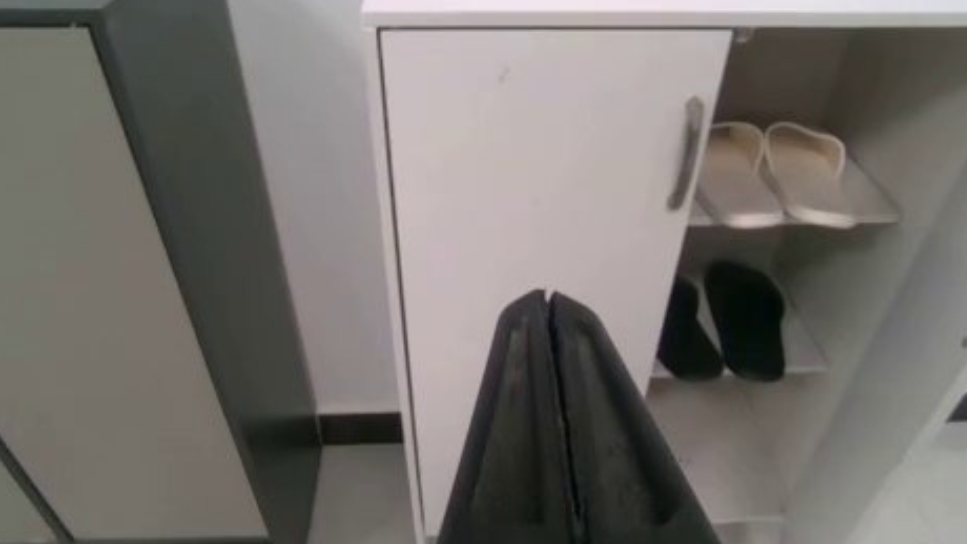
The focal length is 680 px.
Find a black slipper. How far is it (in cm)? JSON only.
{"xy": [743, 295], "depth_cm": 87.6}
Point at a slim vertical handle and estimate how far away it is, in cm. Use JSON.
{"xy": [692, 103], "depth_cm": 51.5}
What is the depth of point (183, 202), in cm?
59.7
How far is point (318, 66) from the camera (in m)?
0.759
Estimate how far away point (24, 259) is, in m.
0.577
